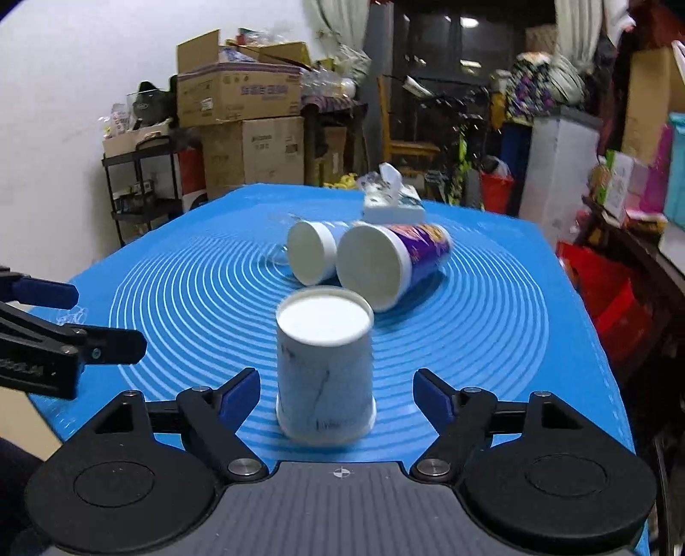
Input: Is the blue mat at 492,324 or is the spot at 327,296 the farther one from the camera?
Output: The blue mat at 492,324
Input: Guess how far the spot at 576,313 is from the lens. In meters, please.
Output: 0.304 m
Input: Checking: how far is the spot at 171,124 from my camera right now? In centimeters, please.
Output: 101.3 cm
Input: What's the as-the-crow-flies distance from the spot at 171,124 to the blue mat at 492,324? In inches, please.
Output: 52.1 in
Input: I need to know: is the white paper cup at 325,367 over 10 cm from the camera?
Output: Yes
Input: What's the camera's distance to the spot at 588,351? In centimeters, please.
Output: 24.9 cm
